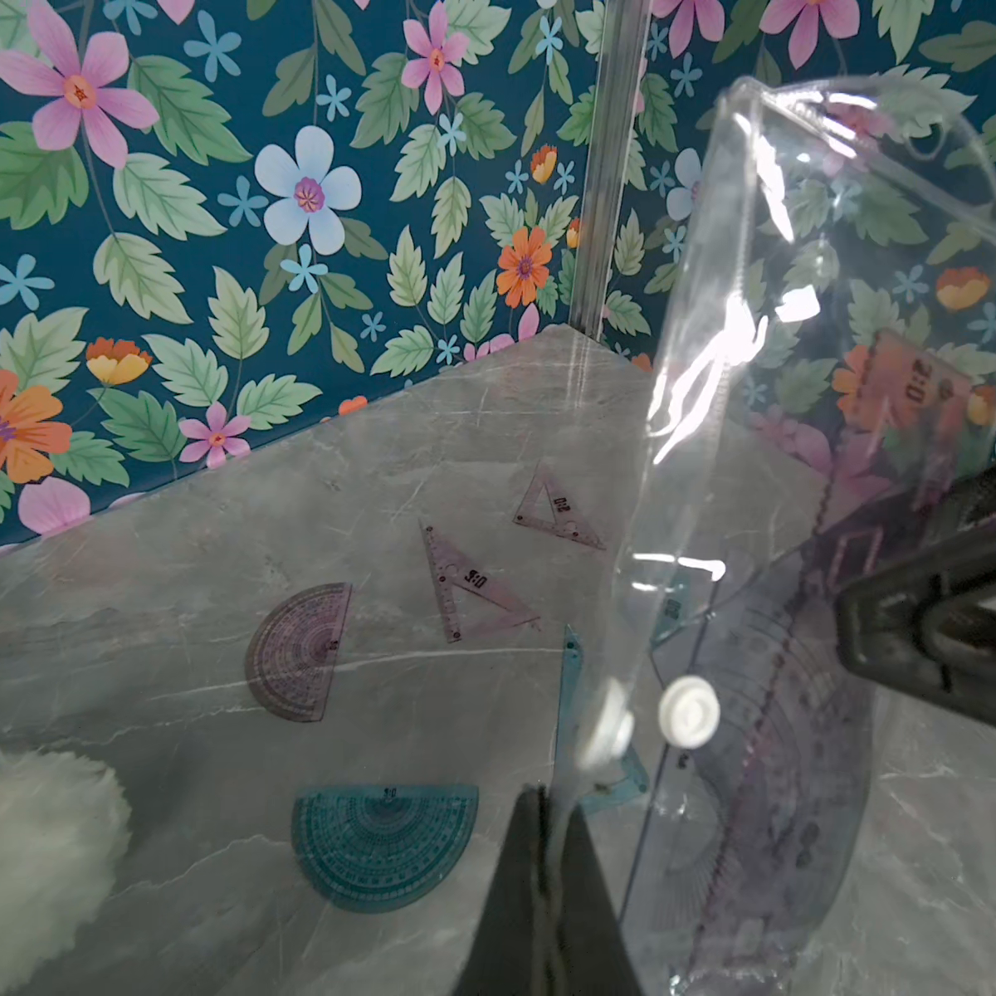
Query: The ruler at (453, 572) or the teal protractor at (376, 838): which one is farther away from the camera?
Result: the ruler
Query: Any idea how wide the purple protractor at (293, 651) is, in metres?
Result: about 0.059 m
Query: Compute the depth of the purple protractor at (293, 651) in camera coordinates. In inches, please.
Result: about 14.6 in
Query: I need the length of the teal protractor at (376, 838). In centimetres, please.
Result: about 8.9 cm
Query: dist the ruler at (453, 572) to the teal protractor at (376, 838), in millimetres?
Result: about 178 mm
